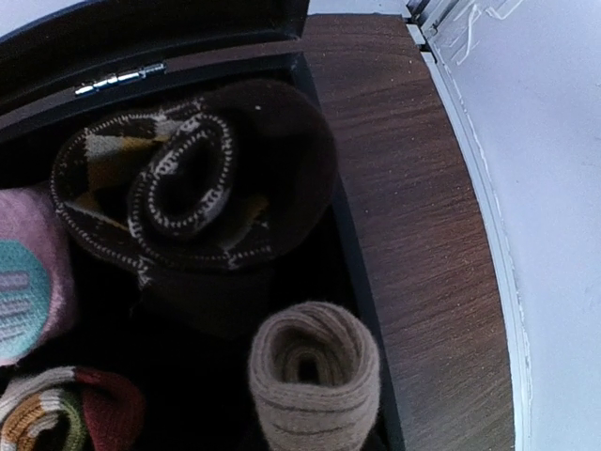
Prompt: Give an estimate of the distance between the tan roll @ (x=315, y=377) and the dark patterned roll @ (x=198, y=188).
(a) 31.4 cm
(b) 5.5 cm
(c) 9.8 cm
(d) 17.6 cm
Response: b

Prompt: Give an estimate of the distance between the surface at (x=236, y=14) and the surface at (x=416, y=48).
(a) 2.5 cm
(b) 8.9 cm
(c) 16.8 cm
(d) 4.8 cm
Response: c

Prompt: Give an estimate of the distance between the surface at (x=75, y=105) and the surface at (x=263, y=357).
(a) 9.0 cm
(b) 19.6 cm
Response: a

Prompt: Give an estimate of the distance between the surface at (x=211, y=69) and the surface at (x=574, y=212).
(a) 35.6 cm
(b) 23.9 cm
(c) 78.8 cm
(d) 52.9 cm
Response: b

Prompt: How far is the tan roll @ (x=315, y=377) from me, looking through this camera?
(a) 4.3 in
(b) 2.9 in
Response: b

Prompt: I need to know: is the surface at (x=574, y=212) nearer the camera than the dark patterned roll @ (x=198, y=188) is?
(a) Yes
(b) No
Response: b

